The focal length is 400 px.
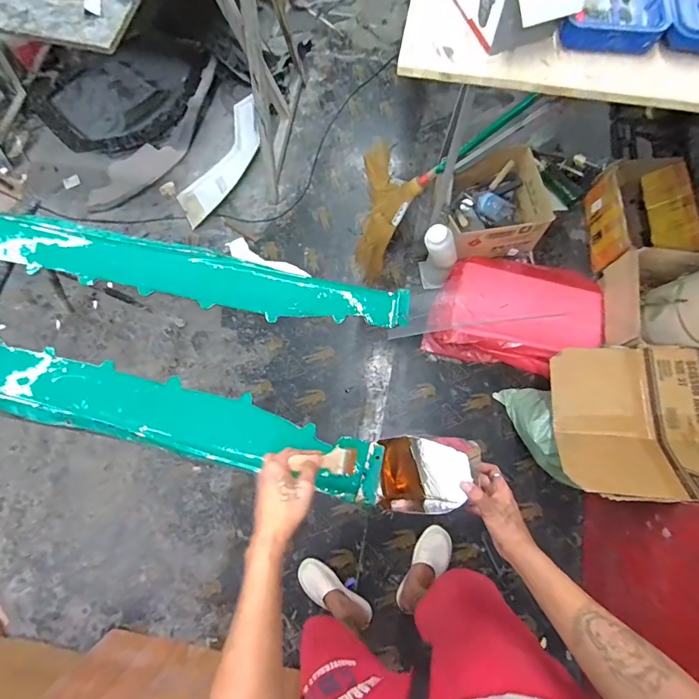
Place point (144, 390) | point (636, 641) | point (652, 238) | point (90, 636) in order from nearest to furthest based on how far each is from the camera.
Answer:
1. point (636, 641)
2. point (144, 390)
3. point (90, 636)
4. point (652, 238)

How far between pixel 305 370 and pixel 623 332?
112.1cm

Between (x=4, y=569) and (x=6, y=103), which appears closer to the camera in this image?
(x=4, y=569)

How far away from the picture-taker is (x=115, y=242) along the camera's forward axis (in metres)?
0.82

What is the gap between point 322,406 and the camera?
59.51 inches

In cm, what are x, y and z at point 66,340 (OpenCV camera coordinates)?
(-109.6, -3.3, 156.7)

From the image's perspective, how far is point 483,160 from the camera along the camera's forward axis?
62.17 inches

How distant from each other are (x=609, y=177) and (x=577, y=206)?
0.16m

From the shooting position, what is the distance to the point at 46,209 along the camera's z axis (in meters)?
1.68

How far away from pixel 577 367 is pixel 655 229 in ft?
2.46

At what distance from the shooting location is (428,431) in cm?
146.8

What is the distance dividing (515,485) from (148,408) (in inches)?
48.92

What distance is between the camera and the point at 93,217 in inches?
67.81

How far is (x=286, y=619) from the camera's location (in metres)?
1.29

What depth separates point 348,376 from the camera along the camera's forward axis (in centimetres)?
152.9

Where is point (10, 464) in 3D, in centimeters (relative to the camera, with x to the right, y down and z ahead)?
(-120.1, 40.6, 143.1)

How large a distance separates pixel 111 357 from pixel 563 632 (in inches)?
63.34

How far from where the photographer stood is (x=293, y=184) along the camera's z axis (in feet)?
5.74

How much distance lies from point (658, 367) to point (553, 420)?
1.108 feet

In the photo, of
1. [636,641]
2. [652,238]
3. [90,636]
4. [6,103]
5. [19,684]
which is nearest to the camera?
[636,641]

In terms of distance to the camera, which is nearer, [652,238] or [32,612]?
[32,612]

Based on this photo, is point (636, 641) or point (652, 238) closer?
point (636, 641)

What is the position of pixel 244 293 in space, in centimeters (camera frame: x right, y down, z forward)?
(-21.3, -11.4, 81.8)
